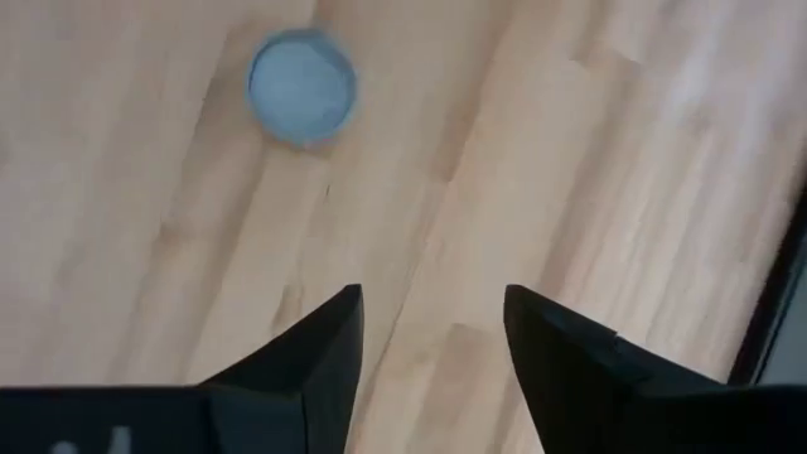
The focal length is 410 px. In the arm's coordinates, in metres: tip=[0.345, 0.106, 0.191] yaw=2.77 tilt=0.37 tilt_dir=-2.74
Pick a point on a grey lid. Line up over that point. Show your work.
Grey lid: pixel (300, 80)
Spot straight below the gripper: (339, 229)
Offset right in the image ≈ -0.026 m
Offset up in the image ≈ 0.105 m
Image right, in the arm's axes = (cos(yaw), sin(yaw)) = (cos(2.77), sin(2.77)) = (-0.932, 0.363)
Image up, in the arm's axes = (-sin(yaw), cos(yaw)) = (-0.363, -0.932)
Move = offset right * image right + offset up * image up = -0.026 * (-0.932, 0.363) + 0.105 * (-0.363, -0.932) = (-0.014, -0.107) m
Goal = tip + move = (0.345, 0.106) + (-0.014, -0.107) = (0.331, -0.001) m
Length of the move = sqrt((-0.014)^2 + (-0.107)^2) = 0.108 m
Lined up before moving (within 0.02 m)? 0.108 >= 0.02, so no
